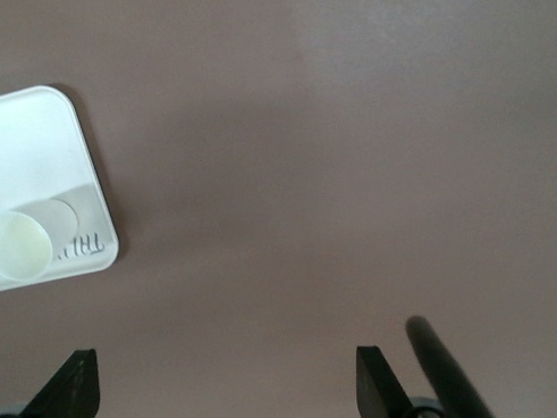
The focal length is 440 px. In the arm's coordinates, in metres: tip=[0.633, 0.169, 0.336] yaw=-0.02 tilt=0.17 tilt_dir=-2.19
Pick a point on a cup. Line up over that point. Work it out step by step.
Cup: pixel (22, 237)
Where the gripper would land: (272, 170)
Gap right in the image: about -0.267 m
Gap up in the image: about -0.064 m
Image right, in the arm's axes = (cos(yaw), sin(yaw)) = (cos(-0.02), sin(-0.02)) = (1.000, -0.020)
Image up, in the arm's axes = (-sin(yaw), cos(yaw)) = (0.020, 1.000)
Move = gap right * image right + gap up * image up = -0.267 * (1.000, -0.020) + (-0.064) * (0.020, 1.000) = (-0.268, -0.059) m
Target = tip + move = (0.633, 0.169) + (-0.268, -0.059) = (0.365, 0.110) m
Distance to move = sqrt((-0.268)^2 + (-0.059)^2) = 0.274 m
Already lined up (within 0.02 m)? 0.274 >= 0.02, so no
